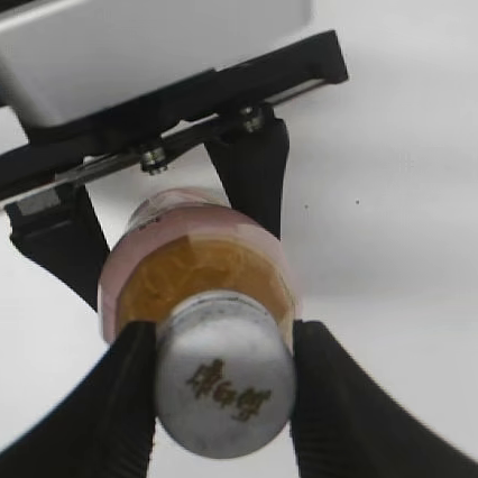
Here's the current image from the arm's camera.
(1) Determine the physical width of the cap.
Solution: Around 2.6 cm across.
(2) Which of the two, the cap or the bottle, is further from the camera?
Solution: The bottle is the farther one.
